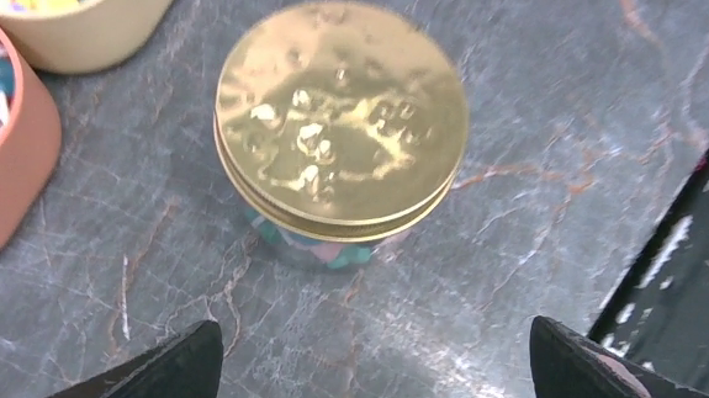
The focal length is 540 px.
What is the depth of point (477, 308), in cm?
23.0
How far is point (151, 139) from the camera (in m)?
0.228
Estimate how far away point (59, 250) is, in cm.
21.1
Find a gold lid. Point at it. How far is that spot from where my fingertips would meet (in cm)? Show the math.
Where the fingertips would meet: pixel (373, 332), depth ≈ 14.9 cm
Gold lid: pixel (340, 102), depth ≈ 16.9 cm
Forward = object depth − fingertip depth = 16.9 − 14.9 = 2.0 cm
Right of the fingertips ≈ -1.1 cm
Down from the fingertips ≈ -7.0 cm
Total distance = √(forward² + right² + down²) = √(2.0² + (-1.1)² + (-7.0)²) = 7.4 cm
